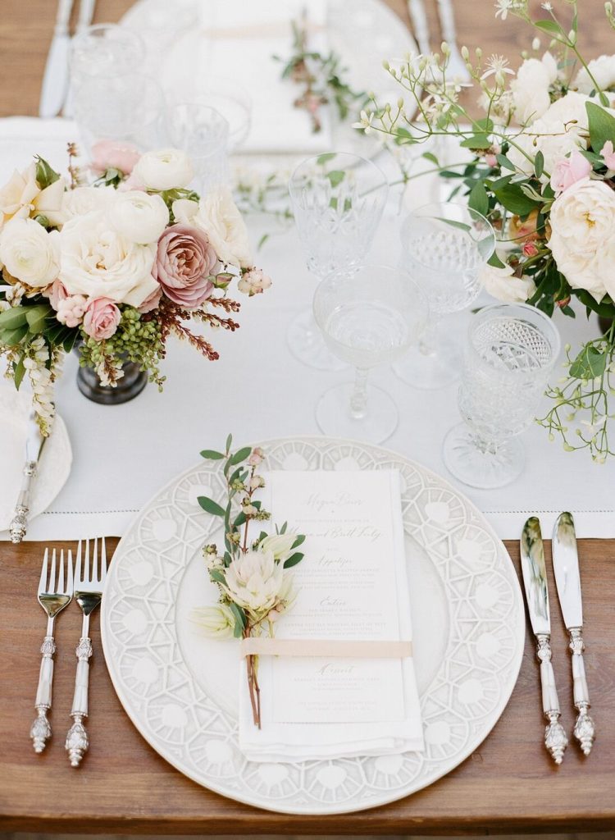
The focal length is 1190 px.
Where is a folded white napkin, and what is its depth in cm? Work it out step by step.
Position in the image: (338, 732)
Edges: (287, 760), (398, 476)
Apparent size = sqrt((398 - 287)^2 + (760 - 476)^2) = 305 px
Actual size: about 22.0 cm
Distance = focal length * actual size / apparent size = 1190 * 22.0 / 305 = 85.8 cm
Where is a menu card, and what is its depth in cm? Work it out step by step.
Position in the image: (338, 610)
Edges: (330, 755), (348, 472)
Apparent size = sqrt((348 - 330)^2 + (755 - 472)^2) = 284 px
Actual size: about 21.7 cm
Distance = focal length * actual size / apparent size = 1190 * 21.7 / 284 = 90.9 cm
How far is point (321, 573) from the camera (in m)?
0.939
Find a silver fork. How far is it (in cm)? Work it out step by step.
Position in the image: (83, 650)
Edges: (75, 765), (95, 540)
Apparent size = sqrt((95 - 75)^2 + (765 - 540)^2) = 226 px
Actual size: about 17.0 cm
Distance = focal length * actual size / apparent size = 1190 * 17.0 / 226 = 89.5 cm
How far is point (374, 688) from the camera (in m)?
0.884
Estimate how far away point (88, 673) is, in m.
0.894
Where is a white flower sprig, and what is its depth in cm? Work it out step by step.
Position in the image: (247, 563)
Edges: (230, 435), (254, 725)
Apparent size = sqrt((254 - 230)^2 + (725 - 435)^2) = 291 px
Actual size: about 22.1 cm
Distance = focal length * actual size / apparent size = 1190 * 22.1 / 291 = 90.4 cm
